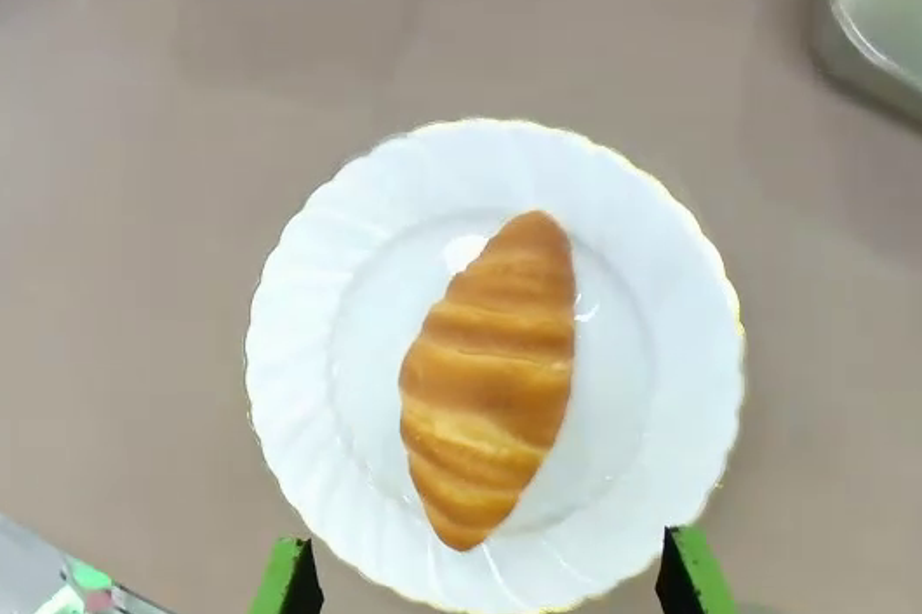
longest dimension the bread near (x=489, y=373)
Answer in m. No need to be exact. The longest side of the bread near (x=489, y=373) is approximately 0.12m.
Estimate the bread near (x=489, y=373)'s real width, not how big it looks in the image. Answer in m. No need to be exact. Side to side, the width of the bread near (x=489, y=373) is about 0.07m.
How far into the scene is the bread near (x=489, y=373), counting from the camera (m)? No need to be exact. Along the camera's viewing axis, the bread near (x=489, y=373) is 0.24m out.
